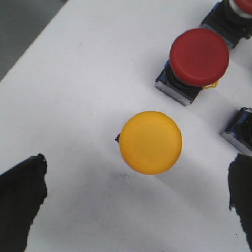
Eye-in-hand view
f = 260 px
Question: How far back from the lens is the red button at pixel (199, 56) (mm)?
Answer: Maybe 159mm.

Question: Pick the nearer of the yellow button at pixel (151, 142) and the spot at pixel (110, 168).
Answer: The yellow button at pixel (151, 142) is closer to the camera.

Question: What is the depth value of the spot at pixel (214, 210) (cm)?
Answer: 22.5cm, roughly.

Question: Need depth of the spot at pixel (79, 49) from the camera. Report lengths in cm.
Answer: The depth is 23.4cm.

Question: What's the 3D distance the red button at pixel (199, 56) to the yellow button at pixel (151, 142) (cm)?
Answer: Just about 6.2cm.

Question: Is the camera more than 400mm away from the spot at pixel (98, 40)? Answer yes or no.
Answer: No.

